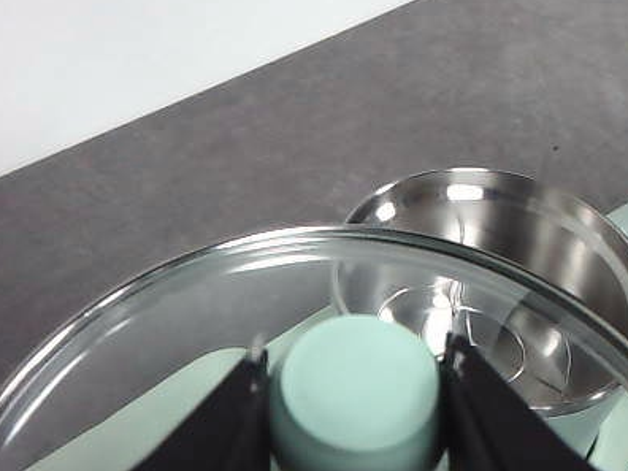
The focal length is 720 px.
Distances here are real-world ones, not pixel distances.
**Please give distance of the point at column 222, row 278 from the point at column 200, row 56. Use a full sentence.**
Going straight from the point at column 222, row 278 to the point at column 200, row 56 covers 54.5 centimeters.

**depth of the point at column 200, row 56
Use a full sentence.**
From the lens, the point at column 200, row 56 is about 69.4 centimeters away.

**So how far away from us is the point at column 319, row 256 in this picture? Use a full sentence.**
The camera sees the point at column 319, row 256 at a depth of 19.3 centimeters.

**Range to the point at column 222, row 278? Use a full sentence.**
As far as I can tell, the point at column 222, row 278 is 18.8 centimeters from the camera.

